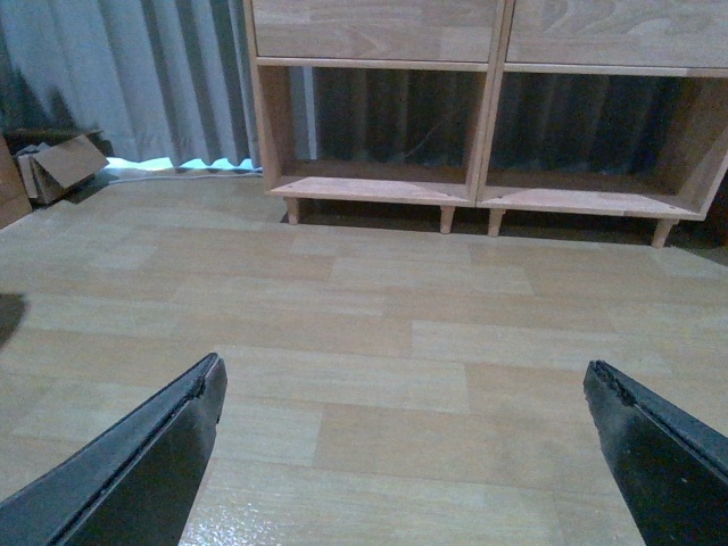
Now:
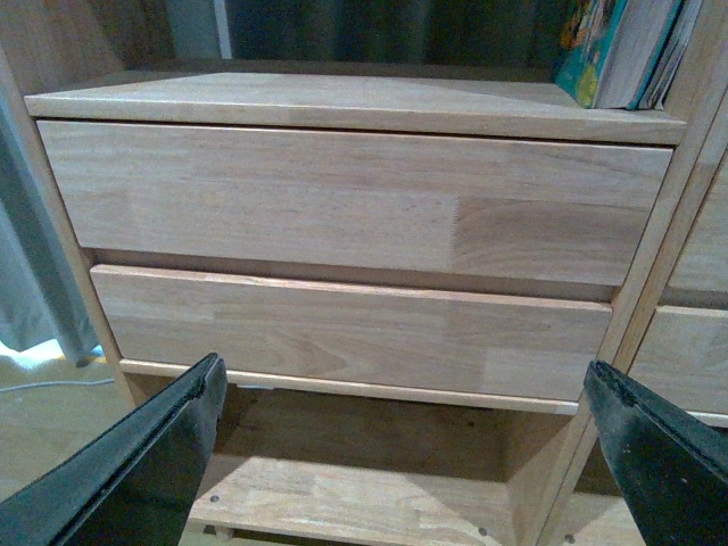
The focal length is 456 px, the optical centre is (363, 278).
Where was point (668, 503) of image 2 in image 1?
on the gripper
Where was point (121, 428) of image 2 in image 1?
on the gripper
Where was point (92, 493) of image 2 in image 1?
on the gripper
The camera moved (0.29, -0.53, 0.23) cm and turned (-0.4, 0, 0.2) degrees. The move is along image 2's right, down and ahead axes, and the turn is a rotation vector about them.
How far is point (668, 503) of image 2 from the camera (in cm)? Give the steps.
Match in image 1: it moves with the camera, so can't triangulate
Depth by eye ≈ 7.7 cm
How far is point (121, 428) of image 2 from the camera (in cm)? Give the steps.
Match in image 1: it moves with the camera, so can't triangulate
Depth by eye ≈ 7.4 cm
